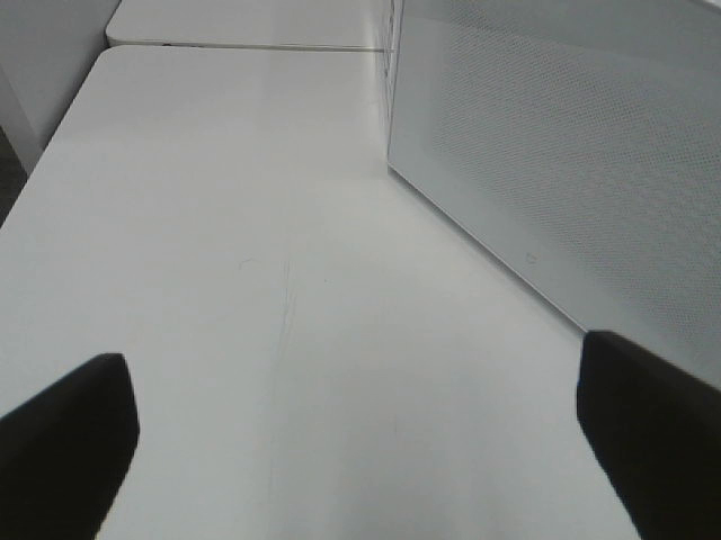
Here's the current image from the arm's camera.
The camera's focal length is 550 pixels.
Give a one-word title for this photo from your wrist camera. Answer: Tabletop
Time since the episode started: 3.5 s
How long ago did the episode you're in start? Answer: The episode started 3.5 seconds ago.
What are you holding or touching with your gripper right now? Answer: My gripper isn't holding anything; the space between its fingers is empty.
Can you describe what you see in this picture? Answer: Two dark gripper fingers reach in from the lower corners over a bare, pale surface with a few faint marks, with a grey, finely textured panel at the upper right.
is the point seen at (564, 169) further away than 200 mm from cam Answer: yes
What depth would a depth sensor at the camera report for point (384, 390)? Give it in mm. Just the number. Answer: 390
Estimate the camera's range to point (203, 37). Give it in mm. Just the number. Answer: 713
